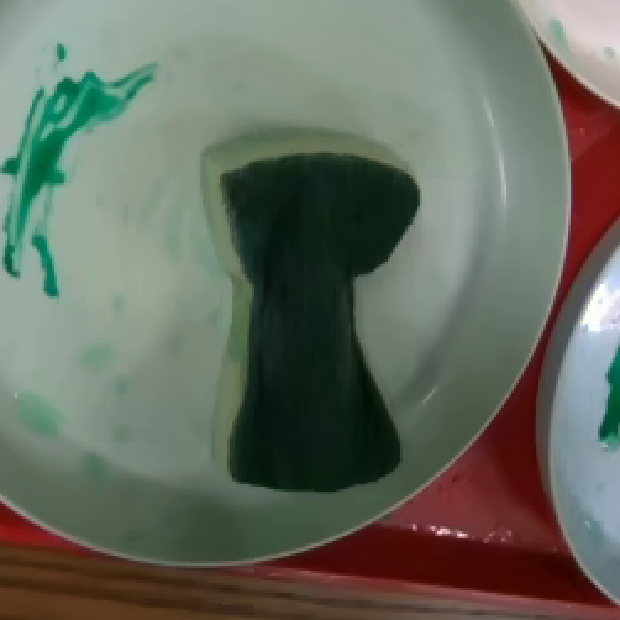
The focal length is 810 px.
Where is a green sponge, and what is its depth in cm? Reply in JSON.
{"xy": [312, 191], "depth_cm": 19.4}
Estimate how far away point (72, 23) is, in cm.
20.2
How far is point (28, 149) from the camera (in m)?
0.205
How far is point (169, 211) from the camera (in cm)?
21.9
